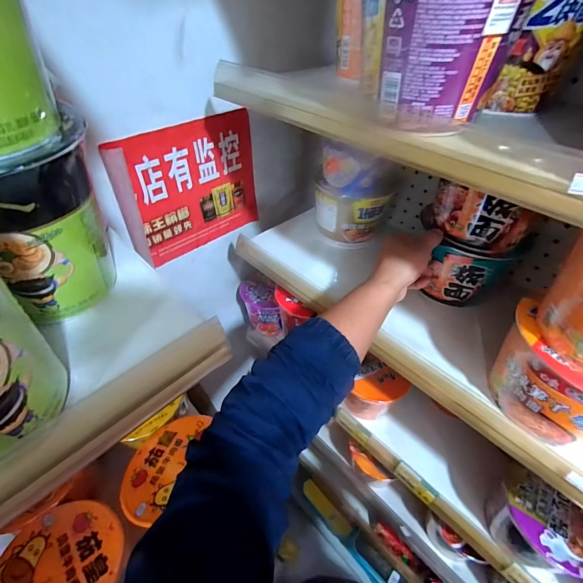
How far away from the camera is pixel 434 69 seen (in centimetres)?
23.9

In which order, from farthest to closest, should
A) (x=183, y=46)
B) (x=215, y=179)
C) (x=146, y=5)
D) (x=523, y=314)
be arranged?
(x=215, y=179)
(x=183, y=46)
(x=146, y=5)
(x=523, y=314)

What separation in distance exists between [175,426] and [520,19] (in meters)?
0.56

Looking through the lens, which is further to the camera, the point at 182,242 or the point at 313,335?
the point at 182,242

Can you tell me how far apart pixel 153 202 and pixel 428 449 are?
62.1 cm

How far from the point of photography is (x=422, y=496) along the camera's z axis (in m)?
0.52

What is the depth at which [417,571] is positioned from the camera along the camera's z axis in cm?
77.0

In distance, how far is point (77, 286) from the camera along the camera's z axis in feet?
0.71

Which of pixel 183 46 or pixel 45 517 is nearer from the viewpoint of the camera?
pixel 45 517

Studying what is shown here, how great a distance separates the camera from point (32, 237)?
173 millimetres

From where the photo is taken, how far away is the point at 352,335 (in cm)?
34.4

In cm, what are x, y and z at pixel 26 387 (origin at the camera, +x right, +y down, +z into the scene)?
(-12.3, 4.4, 14.8)

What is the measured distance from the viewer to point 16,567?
348 mm

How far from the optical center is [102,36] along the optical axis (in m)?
0.36

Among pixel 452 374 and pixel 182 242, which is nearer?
pixel 452 374

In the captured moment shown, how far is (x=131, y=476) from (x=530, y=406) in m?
0.47

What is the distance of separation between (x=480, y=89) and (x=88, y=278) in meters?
0.33

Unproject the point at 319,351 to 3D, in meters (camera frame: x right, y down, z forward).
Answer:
(0.028, 0.061, 0.324)

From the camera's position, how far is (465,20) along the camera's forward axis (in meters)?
0.22

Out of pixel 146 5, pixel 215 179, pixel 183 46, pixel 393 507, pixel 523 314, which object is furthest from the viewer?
pixel 393 507

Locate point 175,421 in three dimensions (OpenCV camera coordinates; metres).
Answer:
(-0.169, 0.190, 0.469)

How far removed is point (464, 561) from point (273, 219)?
777 mm

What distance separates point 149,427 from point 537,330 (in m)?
0.48
